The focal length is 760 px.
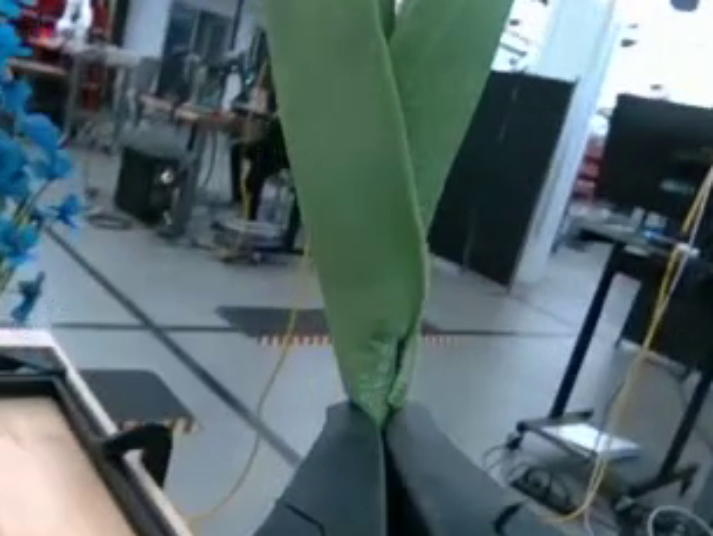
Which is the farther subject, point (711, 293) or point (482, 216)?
point (482, 216)

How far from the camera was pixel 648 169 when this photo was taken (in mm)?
3173

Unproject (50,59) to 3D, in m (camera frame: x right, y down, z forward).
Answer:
(-2.247, -1.523, 5.499)

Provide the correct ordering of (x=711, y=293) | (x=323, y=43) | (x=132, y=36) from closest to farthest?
1. (x=323, y=43)
2. (x=711, y=293)
3. (x=132, y=36)

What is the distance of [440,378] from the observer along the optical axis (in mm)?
4322

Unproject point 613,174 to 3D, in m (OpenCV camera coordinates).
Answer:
(1.080, -0.391, 3.311)

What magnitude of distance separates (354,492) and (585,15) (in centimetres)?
657.9

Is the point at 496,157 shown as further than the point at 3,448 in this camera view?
Yes

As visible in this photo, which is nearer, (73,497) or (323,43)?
(323,43)

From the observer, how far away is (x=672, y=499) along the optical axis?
328.6 centimetres

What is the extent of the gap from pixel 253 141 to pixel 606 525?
3.907m

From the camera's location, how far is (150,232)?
5.847 metres

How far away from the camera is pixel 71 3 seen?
5443 millimetres

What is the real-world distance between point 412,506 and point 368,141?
2.04 inches

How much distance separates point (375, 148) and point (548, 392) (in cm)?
465.7

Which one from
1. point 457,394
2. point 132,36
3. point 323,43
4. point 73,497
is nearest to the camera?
point 323,43

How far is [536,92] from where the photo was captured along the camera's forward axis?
6.453m

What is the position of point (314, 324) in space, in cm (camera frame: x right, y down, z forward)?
(-27.0, 35.4, 474.9)

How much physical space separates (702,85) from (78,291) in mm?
4644

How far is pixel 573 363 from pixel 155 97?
373.3 centimetres

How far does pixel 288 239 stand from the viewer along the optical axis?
6161 millimetres

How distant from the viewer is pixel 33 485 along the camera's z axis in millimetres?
617

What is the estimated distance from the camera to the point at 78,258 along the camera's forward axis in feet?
15.600
